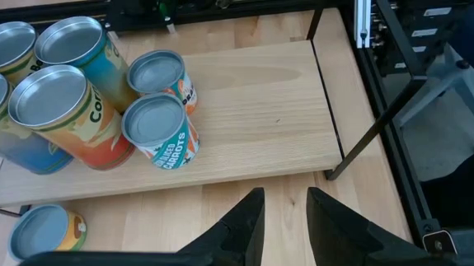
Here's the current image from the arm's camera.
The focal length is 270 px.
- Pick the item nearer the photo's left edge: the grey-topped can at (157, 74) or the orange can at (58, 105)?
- The orange can.
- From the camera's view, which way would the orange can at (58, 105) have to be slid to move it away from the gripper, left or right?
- Left.
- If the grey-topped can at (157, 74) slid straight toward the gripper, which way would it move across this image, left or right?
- Right.
